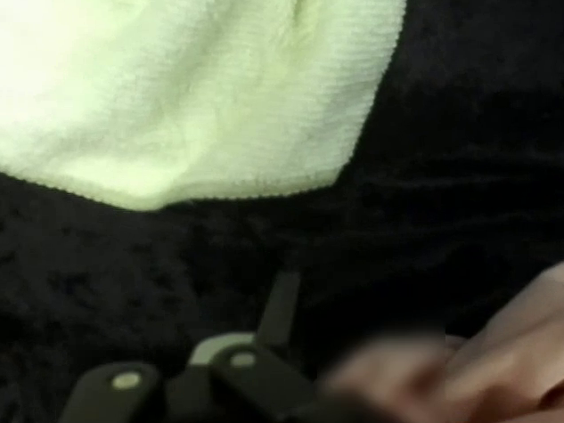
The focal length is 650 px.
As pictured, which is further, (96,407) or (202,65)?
(202,65)

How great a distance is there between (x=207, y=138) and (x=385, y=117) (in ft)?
0.167

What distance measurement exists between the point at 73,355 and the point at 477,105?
0.493 feet

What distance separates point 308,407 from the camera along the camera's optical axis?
9.4 cm

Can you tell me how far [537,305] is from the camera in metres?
0.178

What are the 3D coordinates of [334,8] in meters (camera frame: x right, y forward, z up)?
(0.014, 0.173, 0.054)

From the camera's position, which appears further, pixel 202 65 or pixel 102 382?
pixel 202 65

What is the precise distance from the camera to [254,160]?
0.178 metres

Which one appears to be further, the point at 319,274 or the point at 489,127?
the point at 319,274

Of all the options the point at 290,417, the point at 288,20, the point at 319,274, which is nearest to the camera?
the point at 290,417

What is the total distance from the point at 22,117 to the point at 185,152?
4.5 cm

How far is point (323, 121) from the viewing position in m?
0.178

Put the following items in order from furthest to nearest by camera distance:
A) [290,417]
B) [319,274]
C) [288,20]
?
1. [319,274]
2. [288,20]
3. [290,417]

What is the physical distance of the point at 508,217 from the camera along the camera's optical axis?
18.9cm

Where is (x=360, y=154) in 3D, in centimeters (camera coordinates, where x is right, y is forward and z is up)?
(2.3, 19.1, 1.7)

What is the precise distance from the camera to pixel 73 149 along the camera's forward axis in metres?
0.192

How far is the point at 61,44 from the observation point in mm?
187

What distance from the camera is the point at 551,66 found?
6.94 inches

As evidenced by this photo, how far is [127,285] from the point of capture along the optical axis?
8.48 inches

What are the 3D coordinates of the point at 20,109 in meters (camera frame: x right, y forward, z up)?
(-0.071, 0.189, 0.028)

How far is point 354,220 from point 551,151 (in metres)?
0.061
